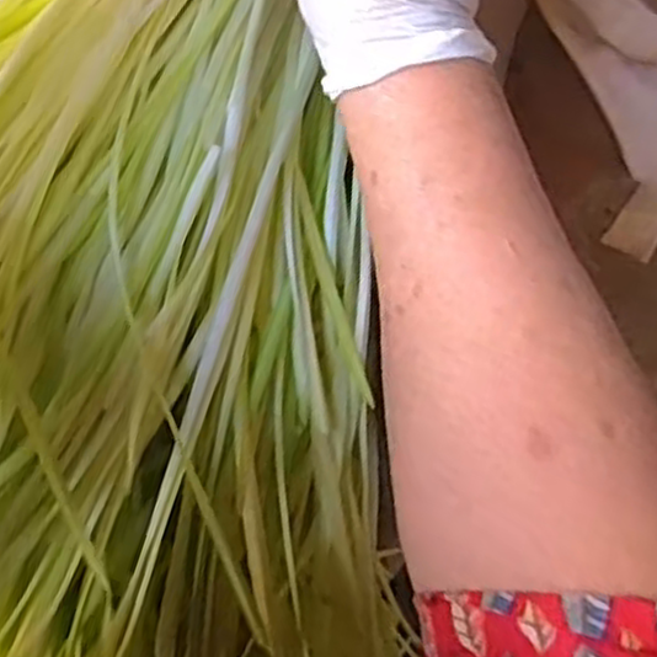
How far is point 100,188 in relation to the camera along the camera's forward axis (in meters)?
0.29

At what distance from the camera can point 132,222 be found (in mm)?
302

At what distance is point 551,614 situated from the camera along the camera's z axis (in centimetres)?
25.8

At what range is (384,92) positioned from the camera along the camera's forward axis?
28.4 centimetres

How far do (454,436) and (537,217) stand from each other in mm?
73

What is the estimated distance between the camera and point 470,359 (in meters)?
0.28

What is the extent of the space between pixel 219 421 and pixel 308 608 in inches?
3.13

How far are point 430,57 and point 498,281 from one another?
0.250ft

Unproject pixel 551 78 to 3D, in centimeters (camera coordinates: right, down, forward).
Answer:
(13.0, -15.2, 52.2)

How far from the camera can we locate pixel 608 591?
0.846 feet

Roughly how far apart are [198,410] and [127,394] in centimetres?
2.7

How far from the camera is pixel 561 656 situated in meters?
0.26

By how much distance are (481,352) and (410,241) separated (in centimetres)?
4.1

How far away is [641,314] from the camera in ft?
2.78

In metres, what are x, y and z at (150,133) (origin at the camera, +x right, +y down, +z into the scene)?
(-0.066, -0.072, 0.303)

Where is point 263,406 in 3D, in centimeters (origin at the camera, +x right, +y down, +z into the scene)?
(-2.7, 2.8, 34.1)

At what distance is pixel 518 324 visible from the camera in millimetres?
274
